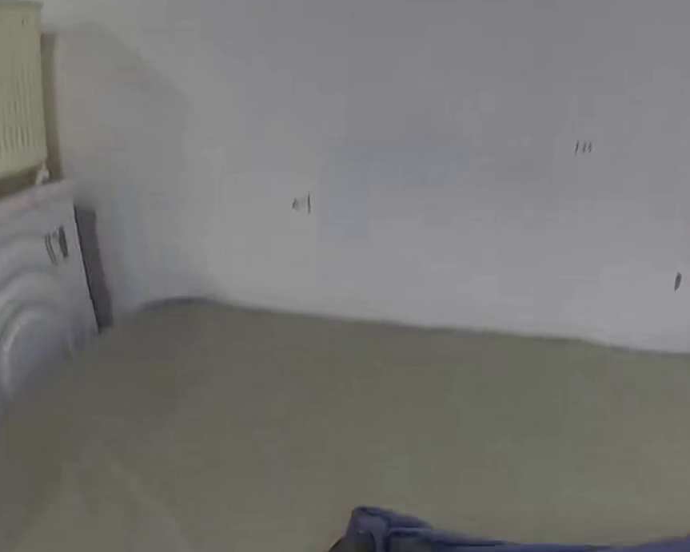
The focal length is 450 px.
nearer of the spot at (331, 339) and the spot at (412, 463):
The spot at (412, 463)
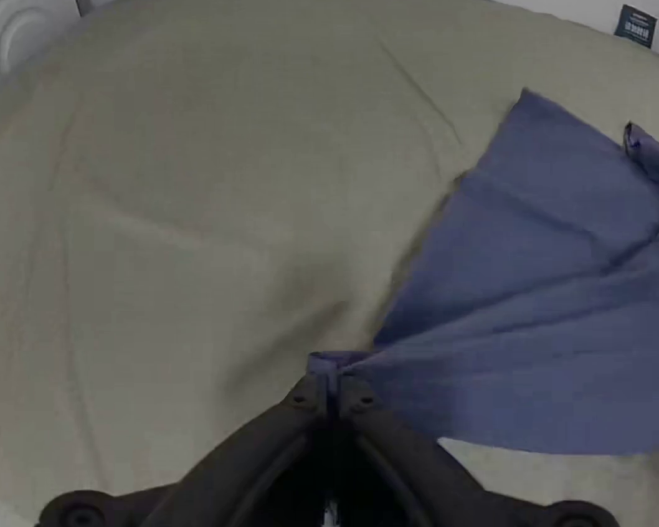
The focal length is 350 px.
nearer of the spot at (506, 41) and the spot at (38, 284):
The spot at (38, 284)
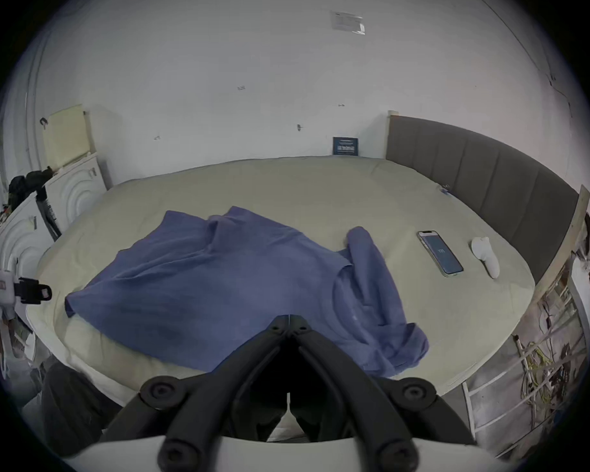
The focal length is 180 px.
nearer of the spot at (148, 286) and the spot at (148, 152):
The spot at (148, 286)
